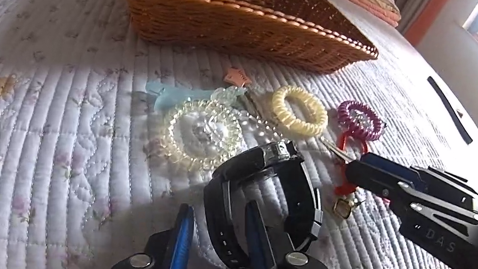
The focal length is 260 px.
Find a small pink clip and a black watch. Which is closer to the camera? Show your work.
Small pink clip: pixel (237, 75), depth ≈ 20.6 cm
Black watch: pixel (263, 192), depth ≈ 15.5 cm
Compare the depths: 15.5 < 20.6
Answer: black watch
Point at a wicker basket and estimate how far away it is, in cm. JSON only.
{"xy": [241, 9], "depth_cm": 17.0}
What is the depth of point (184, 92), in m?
0.182
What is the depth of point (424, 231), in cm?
9.9
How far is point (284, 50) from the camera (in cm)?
24.0
